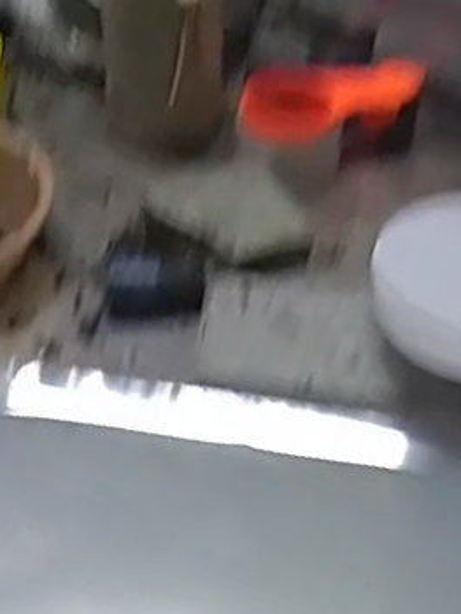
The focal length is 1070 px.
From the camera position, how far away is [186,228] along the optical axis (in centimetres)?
83.7

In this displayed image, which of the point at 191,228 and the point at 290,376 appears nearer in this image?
the point at 290,376

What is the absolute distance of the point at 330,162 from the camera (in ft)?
3.002

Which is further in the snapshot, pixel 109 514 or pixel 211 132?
pixel 211 132

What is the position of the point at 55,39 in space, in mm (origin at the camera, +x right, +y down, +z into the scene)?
(-165, -248, 1040)

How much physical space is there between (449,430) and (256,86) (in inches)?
14.01

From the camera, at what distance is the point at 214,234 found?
0.831 metres

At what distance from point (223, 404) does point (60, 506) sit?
13.2cm

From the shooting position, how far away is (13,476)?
0.679 metres

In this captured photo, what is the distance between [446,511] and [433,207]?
21.2 cm

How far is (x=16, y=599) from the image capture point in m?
0.608

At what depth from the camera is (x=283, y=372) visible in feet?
2.389

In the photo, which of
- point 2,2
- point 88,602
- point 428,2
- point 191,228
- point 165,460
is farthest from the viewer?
point 2,2

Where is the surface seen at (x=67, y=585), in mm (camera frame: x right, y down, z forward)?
(-97, 164, 619)

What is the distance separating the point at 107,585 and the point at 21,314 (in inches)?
9.76

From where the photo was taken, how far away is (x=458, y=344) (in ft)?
2.212

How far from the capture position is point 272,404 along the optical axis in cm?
71.9

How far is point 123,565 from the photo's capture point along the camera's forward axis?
635mm

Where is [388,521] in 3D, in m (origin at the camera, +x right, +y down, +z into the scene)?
(0.100, 0.135, 0.667)

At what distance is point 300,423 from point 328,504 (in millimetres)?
62

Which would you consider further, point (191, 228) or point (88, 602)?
point (191, 228)

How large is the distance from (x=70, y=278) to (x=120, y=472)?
0.204 metres

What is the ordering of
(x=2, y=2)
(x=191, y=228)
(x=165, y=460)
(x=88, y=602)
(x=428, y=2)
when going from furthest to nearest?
(x=2, y=2) → (x=428, y=2) → (x=191, y=228) → (x=165, y=460) → (x=88, y=602)
